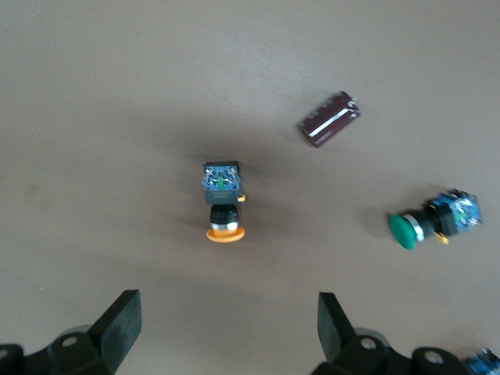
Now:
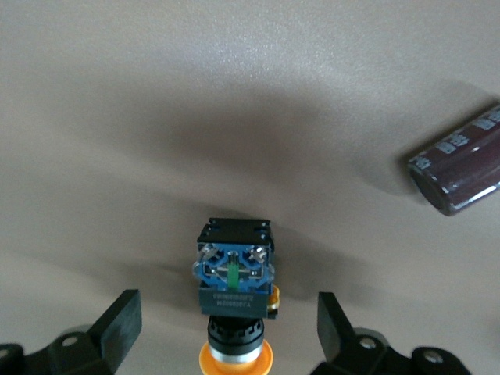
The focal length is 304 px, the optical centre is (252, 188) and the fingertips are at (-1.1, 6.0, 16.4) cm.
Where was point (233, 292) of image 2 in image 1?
[221, 190]
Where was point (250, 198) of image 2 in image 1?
[227, 151]
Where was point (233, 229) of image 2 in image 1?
[219, 163]
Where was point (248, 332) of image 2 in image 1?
[229, 213]
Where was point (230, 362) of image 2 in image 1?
[221, 229]
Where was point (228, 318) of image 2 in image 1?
[219, 205]
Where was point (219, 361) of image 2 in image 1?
[216, 229]
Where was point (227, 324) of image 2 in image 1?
[219, 209]
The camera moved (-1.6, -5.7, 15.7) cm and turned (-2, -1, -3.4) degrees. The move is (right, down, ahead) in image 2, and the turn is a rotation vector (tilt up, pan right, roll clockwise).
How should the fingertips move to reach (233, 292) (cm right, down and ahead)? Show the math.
Same point in image 1: (221, 190)
Lens distortion: small
With the camera's turn undone = (221, 190) rotated by (2, 1, 3.4) degrees = (227, 178)
Disparity in y = 178 - 292 = -114 px
Pixels from centre = 178 - 188 = -10 px
Depth = (focal length * move down - pixels from centre * move ahead) / disparity = (304 * (-5.7) - (-10) * 15.7) / (-114) = (-1732.8 - (-157)) / (-114) = -1575.8 / (-114) = 13.8 cm
Right of the camera = (x - centre x) * depth / focal length = (233 - 252) * 13.8 / 304 = -0.9 cm
Down from the camera = (y - centre y) * depth / focal length = (292 - 188) * 13.8 / 304 = 4.7 cm
Offset = (right, down, depth) - fingertips = (-0.9, 4.7, 13.8) - (-1.1, 6.0, 16.4) = (0.2, -1.3, -2.6) cm
Is that point where the fingertips would close? maybe
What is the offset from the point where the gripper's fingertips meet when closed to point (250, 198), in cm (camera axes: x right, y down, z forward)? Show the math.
Same point in image 1: (227, 151)
Lens distortion: small
With the camera's turn undone = (227, 151) rotated by (2, 1, 3.4) degrees = (235, 139)
Disparity in y = 139 - 198 = -59 px
Pixels from centre = 139 - 188 = -49 px
Depth = (focal length * move down - pixels from centre * move ahead) / disparity = (304 * (-5.7) - (-49) * 15.7) / (-59) = (-1732.8 - (-769.3)) / (-59) = -963.5 / (-59) = 16.3 cm
Right of the camera = (x - centre x) * depth / focal length = (250 - 252) * 16.3 / 304 = -0.1 cm
Down from the camera = (y - centre y) * depth / focal length = (198 - 188) * 16.3 / 304 = 0.5 cm
Offset = (right, down, depth) - fingertips = (-0.1, 0.5, 16.3) - (-1.1, 6.0, 16.4) = (1.0, -5.5, -0.1) cm
Is that point where the fingertips would close? no
